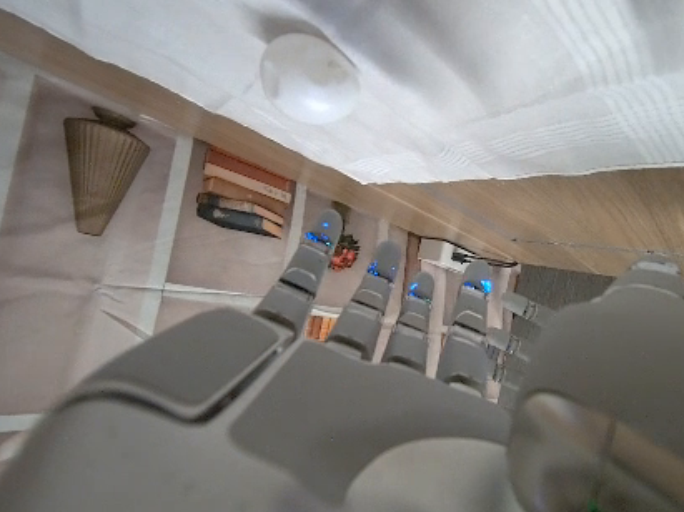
Question: At which pixel can you see a toy egg, and how far away, in centimeters? Not visible? Then just say None.
Answer: (312, 75), 20.8 cm

